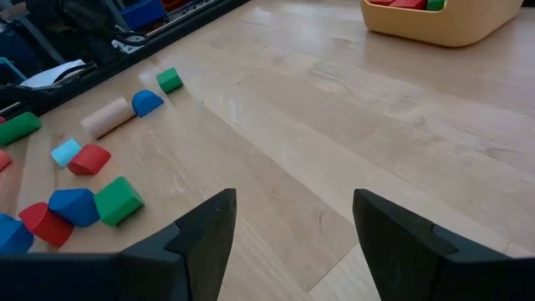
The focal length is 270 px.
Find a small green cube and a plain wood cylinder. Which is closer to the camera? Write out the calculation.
Small green cube: at (118, 200), depth ~ 22.2 cm
Plain wood cylinder: at (115, 113), depth ~ 35.3 cm
Compare the depths: 22.2 < 35.3
Closer: small green cube
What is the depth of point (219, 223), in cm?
8.3
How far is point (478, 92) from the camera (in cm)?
21.3
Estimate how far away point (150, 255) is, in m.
0.058
